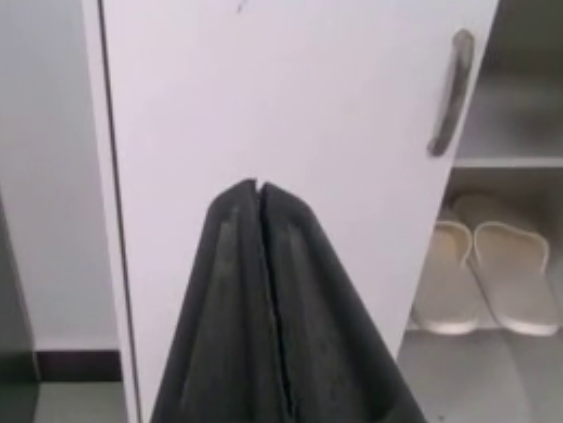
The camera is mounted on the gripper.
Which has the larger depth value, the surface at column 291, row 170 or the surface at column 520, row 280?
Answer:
the surface at column 520, row 280
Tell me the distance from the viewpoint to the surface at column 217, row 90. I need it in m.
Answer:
0.462m
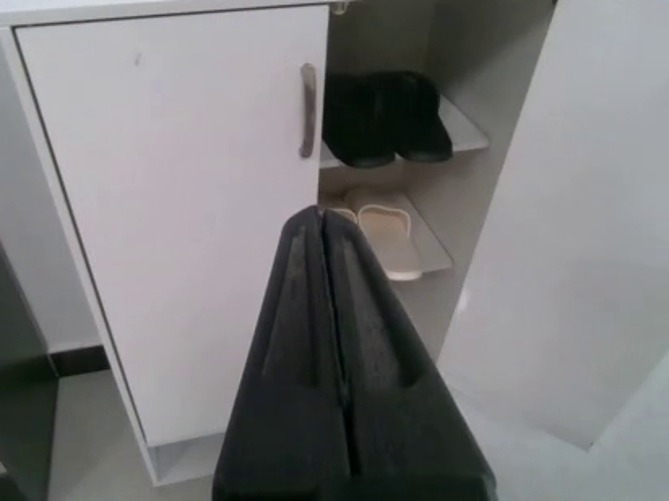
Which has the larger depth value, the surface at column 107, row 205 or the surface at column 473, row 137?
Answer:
the surface at column 473, row 137
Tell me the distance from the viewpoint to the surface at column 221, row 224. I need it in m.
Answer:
0.533m
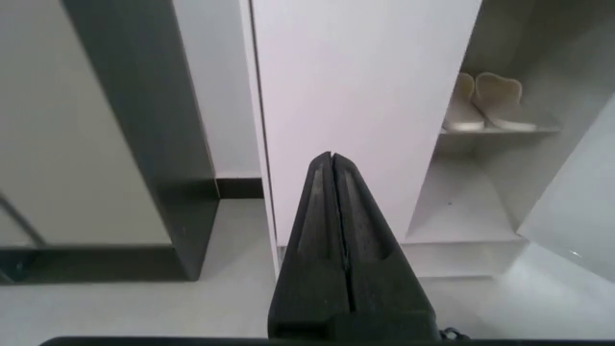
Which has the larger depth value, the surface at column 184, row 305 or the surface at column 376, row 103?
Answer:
the surface at column 184, row 305
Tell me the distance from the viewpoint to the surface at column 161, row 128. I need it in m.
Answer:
0.523m
